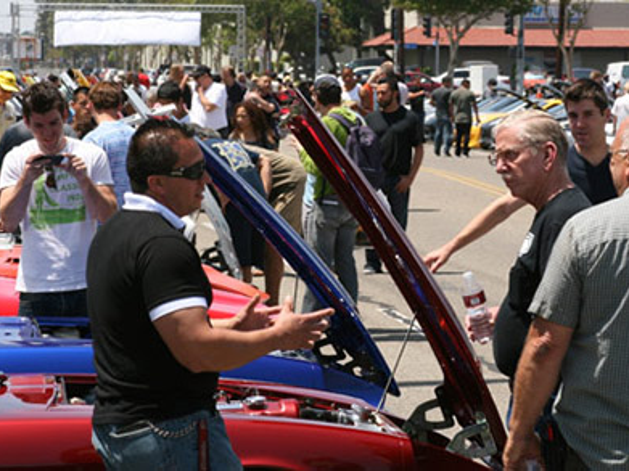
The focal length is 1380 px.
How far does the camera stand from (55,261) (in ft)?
22.7

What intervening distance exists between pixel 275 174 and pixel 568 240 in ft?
24.2

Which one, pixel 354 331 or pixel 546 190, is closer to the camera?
pixel 546 190

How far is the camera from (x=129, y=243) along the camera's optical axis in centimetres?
381

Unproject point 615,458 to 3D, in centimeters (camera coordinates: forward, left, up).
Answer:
(392, -84, -63)

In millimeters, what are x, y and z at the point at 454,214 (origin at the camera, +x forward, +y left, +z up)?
(19127, -1925, 288)

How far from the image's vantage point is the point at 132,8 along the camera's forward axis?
64.2 metres

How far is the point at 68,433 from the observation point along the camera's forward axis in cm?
466

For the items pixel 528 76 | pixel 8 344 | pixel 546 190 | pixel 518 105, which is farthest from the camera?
pixel 528 76

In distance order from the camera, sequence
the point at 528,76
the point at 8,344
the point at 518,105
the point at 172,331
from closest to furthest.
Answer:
the point at 172,331, the point at 8,344, the point at 518,105, the point at 528,76

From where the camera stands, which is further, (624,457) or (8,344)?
(8,344)

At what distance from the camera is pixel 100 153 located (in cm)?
728

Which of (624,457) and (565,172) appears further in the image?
(565,172)

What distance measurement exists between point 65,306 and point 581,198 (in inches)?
127

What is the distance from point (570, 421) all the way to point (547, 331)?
0.29 meters

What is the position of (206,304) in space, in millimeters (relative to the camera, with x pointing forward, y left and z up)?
(3794, 296, -190)

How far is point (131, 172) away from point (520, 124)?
1386mm

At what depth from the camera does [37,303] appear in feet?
22.9

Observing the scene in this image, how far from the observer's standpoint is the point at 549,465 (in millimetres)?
4154

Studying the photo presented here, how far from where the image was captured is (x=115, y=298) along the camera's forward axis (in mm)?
3826

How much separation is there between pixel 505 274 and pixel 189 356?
32.8 feet

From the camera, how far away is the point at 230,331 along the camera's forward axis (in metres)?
3.78

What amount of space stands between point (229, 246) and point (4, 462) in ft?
18.9
